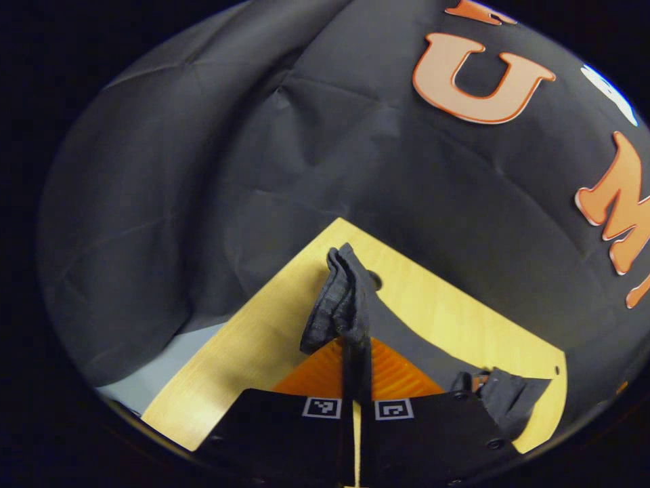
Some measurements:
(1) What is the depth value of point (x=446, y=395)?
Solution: 0.056 m
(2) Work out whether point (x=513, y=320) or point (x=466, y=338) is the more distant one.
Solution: Point (x=513, y=320)
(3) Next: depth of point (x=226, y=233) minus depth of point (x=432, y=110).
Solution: 0.304 m
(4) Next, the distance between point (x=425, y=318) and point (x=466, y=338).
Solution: 0.127 m
